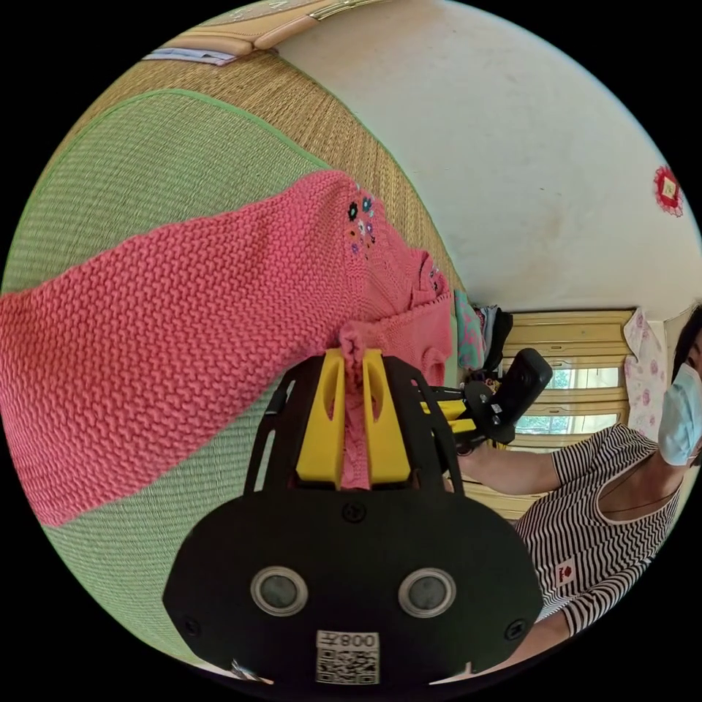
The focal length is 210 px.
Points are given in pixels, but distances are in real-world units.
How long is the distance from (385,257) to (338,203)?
0.426ft

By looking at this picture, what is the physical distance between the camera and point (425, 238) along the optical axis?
1.646 ft

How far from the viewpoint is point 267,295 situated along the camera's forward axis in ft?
0.475

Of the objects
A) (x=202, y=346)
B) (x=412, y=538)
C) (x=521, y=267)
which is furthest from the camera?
(x=521, y=267)

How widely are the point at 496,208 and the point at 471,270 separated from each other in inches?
17.72

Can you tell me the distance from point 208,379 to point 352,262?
0.596 feet

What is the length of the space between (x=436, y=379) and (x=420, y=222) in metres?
0.425

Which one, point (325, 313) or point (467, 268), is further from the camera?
point (467, 268)

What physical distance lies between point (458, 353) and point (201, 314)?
920 millimetres

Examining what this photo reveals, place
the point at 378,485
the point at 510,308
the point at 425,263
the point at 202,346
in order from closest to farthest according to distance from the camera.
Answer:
1. the point at 378,485
2. the point at 202,346
3. the point at 425,263
4. the point at 510,308

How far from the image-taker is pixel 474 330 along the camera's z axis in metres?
0.814

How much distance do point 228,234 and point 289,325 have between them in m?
0.081

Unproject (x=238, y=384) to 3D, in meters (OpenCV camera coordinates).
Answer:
(-0.068, 0.015, 0.110)

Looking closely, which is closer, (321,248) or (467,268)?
(321,248)

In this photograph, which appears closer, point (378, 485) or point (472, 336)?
point (378, 485)

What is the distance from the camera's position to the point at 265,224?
0.136m

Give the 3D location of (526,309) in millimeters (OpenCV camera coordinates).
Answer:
(1308, -375, 1209)

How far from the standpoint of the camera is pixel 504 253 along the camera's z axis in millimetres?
666

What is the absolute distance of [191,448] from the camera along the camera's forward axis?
89mm

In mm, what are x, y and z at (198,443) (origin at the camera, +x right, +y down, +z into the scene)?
(-90, 49, 92)

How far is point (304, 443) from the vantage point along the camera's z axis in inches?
2.83

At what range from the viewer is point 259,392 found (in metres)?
0.123

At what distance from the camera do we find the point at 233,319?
122mm
